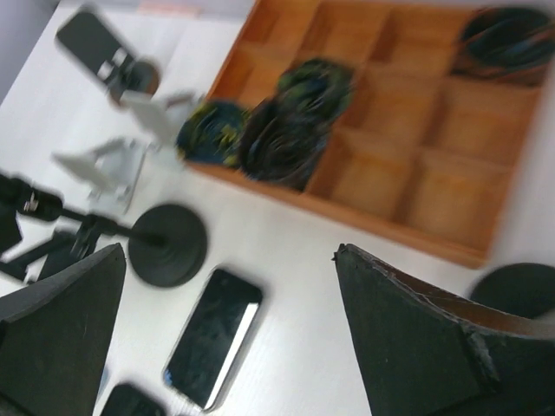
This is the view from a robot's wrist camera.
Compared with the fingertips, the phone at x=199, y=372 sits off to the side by four centimetres left.
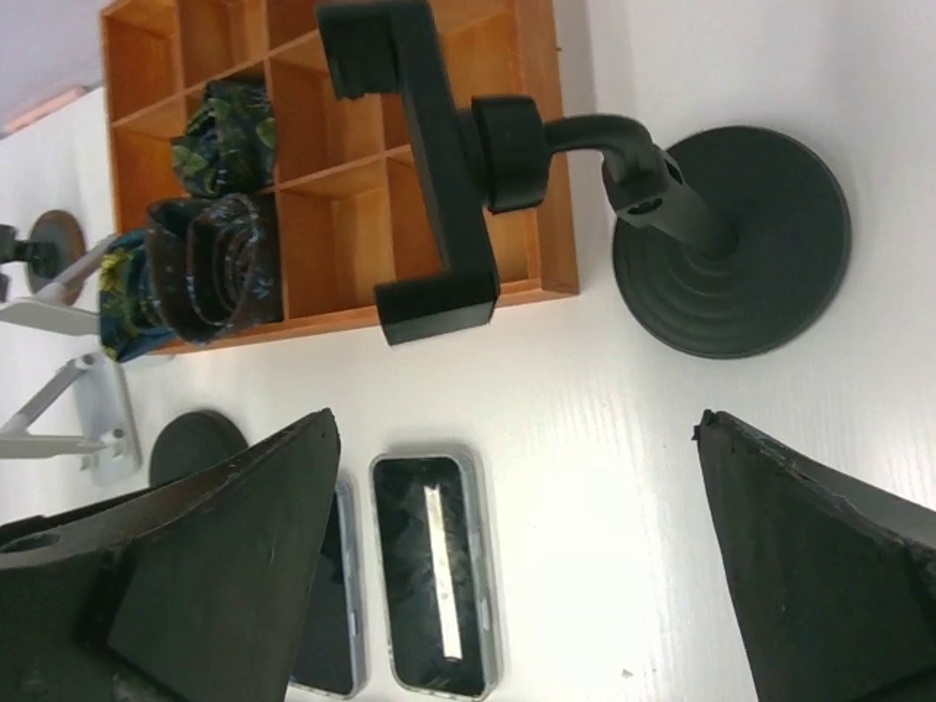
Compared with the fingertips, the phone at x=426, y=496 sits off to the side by six centimetres left.
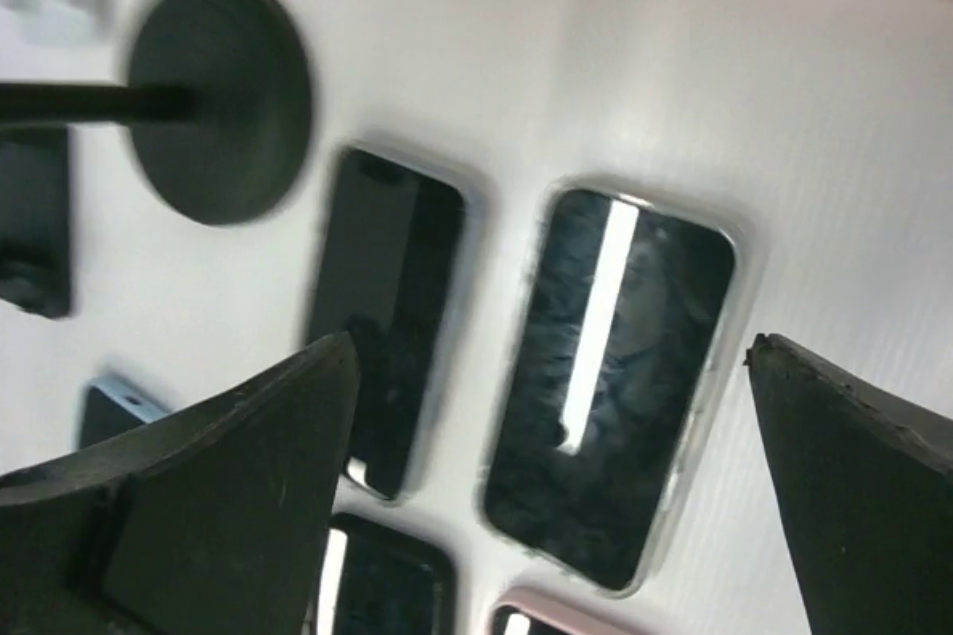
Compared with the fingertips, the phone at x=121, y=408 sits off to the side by twenty-four centimetres left.
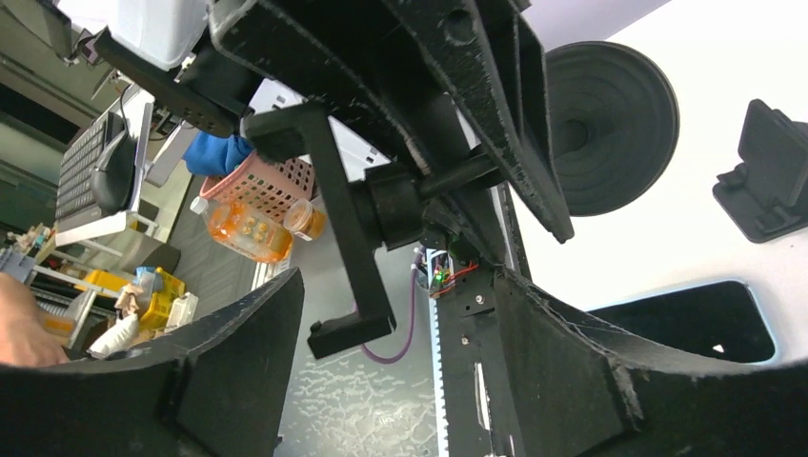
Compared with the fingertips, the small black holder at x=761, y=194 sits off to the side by thirty-two centimetres right.
